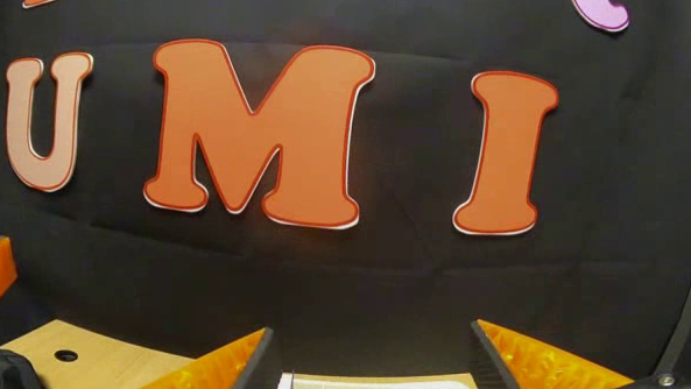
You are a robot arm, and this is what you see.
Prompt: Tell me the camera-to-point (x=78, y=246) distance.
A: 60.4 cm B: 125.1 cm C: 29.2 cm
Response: A: 60.4 cm

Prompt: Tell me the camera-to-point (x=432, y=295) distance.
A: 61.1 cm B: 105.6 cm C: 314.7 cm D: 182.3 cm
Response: A: 61.1 cm

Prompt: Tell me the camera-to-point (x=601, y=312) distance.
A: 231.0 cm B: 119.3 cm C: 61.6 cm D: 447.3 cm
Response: C: 61.6 cm

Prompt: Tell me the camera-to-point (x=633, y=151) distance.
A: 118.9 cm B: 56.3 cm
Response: B: 56.3 cm

